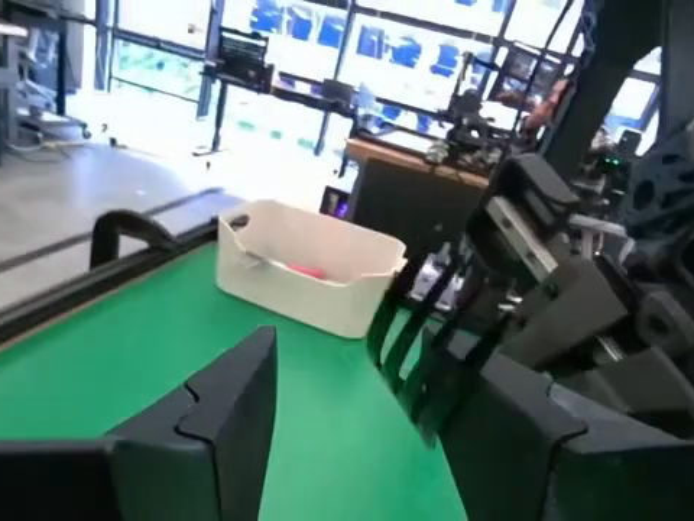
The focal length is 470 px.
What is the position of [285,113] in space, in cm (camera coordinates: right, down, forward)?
(-56.7, -133.1, 422.7)

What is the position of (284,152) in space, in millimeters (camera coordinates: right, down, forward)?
(-594, -999, 4325)

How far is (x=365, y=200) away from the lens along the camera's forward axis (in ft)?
5.939

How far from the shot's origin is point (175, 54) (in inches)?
172.49

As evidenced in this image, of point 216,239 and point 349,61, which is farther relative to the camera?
point 349,61

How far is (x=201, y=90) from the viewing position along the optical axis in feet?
14.543

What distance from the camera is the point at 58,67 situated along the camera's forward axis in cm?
347.9

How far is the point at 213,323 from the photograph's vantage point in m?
0.448

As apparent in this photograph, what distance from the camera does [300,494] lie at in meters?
0.298

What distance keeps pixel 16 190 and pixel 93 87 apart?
2435 mm

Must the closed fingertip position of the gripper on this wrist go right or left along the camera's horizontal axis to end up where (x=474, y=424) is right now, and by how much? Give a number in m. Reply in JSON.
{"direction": "right", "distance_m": 0.021}

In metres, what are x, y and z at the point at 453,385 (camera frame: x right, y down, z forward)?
(0.020, 0.024, 0.091)

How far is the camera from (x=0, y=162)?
2910 mm

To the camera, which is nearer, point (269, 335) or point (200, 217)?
point (269, 335)

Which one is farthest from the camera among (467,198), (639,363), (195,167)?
(195,167)

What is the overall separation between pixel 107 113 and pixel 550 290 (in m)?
4.941

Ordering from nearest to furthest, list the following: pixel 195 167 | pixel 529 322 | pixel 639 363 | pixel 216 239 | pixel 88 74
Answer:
pixel 639 363 → pixel 529 322 → pixel 216 239 → pixel 195 167 → pixel 88 74

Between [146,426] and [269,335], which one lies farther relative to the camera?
[269,335]

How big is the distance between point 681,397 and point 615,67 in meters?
0.380

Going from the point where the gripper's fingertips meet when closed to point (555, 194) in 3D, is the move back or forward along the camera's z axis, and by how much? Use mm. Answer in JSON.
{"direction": "forward", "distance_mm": 102}

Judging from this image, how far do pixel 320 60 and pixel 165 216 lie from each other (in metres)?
2.271

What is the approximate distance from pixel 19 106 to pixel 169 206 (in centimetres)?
149.7

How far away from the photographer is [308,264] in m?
0.606

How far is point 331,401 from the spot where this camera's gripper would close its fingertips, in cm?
29.8

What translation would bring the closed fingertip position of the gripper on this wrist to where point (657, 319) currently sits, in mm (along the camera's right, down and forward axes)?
(114, 2, 73)

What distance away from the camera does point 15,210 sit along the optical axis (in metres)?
2.358

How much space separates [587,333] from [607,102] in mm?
365
